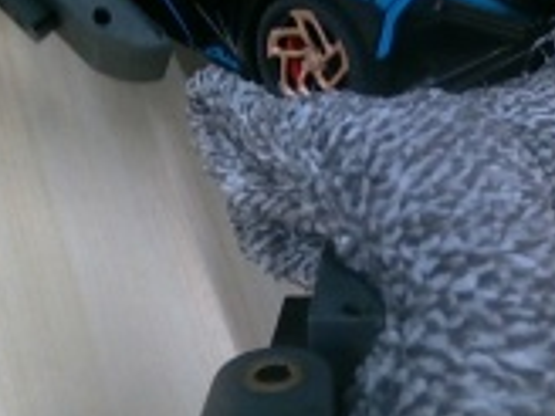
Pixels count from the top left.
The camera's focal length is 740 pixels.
<question>closer one? the surface at (157, 62) / the grey cloth at (448, 197)
1. the surface at (157, 62)
2. the grey cloth at (448, 197)</question>
<answer>2</answer>
<question>How far into the scene is the surface at (340, 390), counting from the camera?
1. 146 mm
2. 79 mm</question>
<answer>2</answer>
<question>Where along the depth axis is the surface at (458, 265), counting from the camera?
1. 14 mm
2. 44 mm
3. 25 mm
4. 78 mm</question>
<answer>4</answer>
<question>Estimate how far from the lens the surface at (509, 221) is.
1. 80 mm
2. 52 mm
3. 33 mm
4. 21 mm</question>
<answer>1</answer>
